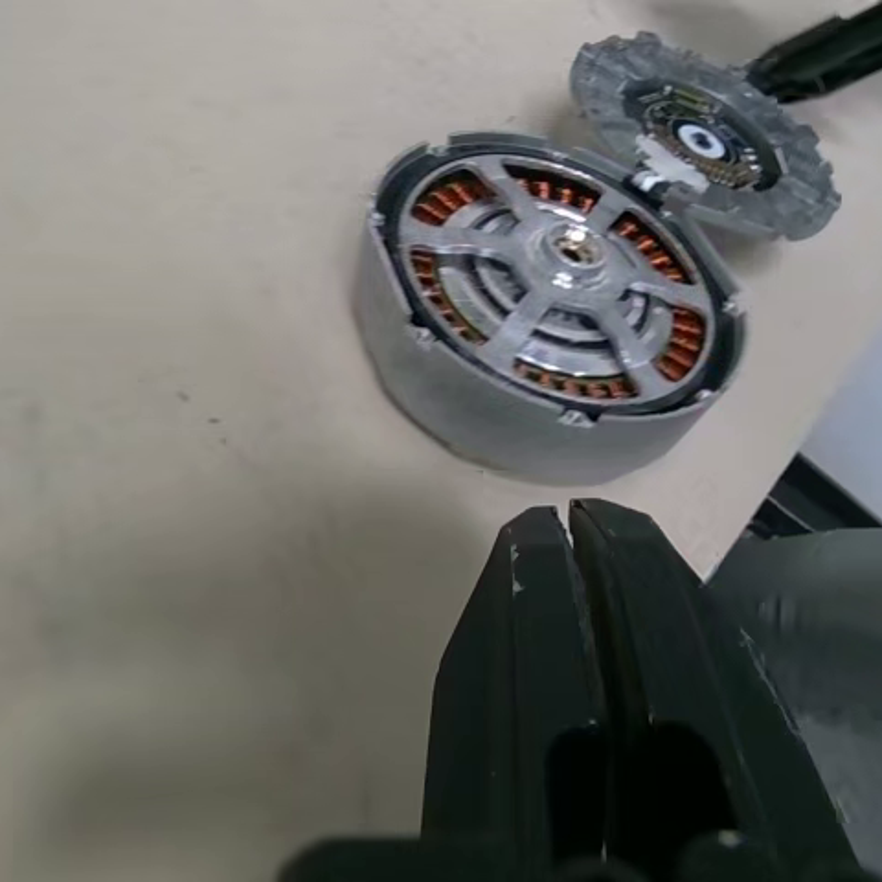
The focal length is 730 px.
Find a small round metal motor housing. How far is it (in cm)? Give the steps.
Position in the image: (554, 322)
Edges: (364, 259), (735, 367)
Size in the image = sqrt((735 - 364)^2 + (367 - 259)^2) = 386 px
Real size: about 8.7 cm
Depth = focal length * real size / size in the image = 730 * 8.7 / 386 = 16.5 cm
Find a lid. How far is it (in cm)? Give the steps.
Position in the image: (680, 118)
Edges: (580, 54), (831, 216)
Size in the image = sqrt((831 - 580)^2 + (216 - 54)^2) = 299 px
Real size: about 9.1 cm
Depth = focal length * real size / size in the image = 730 * 9.1 / 299 = 22.2 cm
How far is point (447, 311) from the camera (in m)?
0.149
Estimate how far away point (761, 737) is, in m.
0.061
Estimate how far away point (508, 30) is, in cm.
26.1
